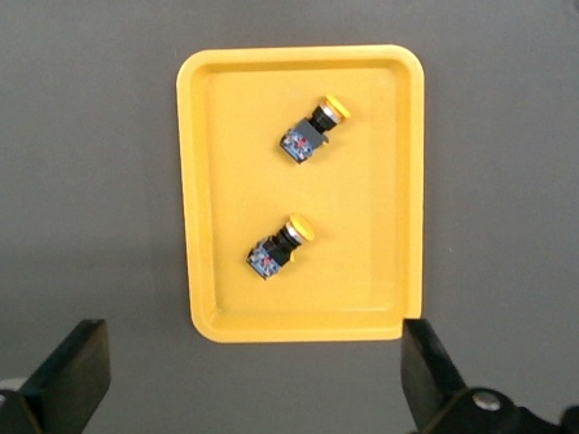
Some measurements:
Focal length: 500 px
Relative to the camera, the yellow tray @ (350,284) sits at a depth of 0.595 m.
